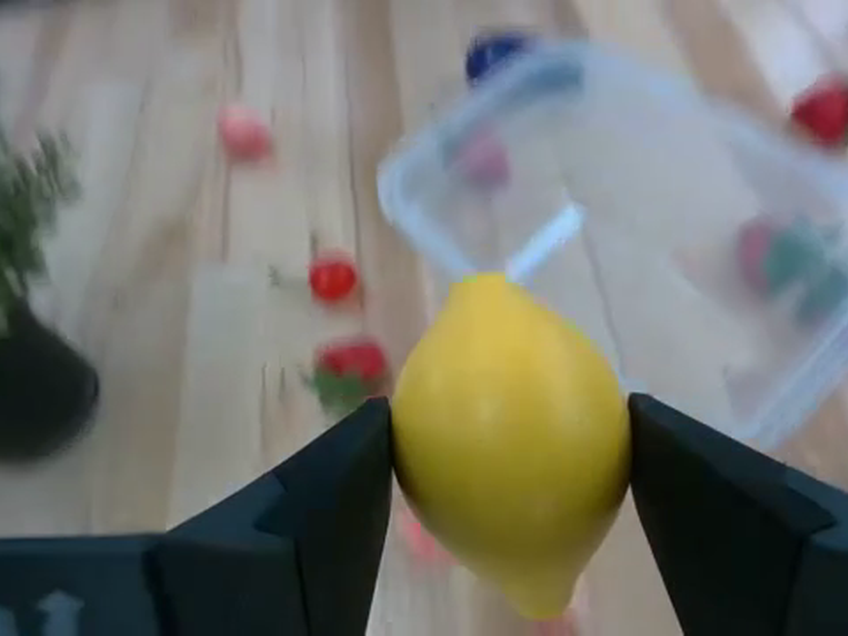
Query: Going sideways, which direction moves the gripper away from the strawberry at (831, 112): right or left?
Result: left
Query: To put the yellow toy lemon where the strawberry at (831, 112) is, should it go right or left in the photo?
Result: right
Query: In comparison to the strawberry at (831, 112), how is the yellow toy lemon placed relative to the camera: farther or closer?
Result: closer
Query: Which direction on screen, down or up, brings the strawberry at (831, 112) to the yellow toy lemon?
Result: down
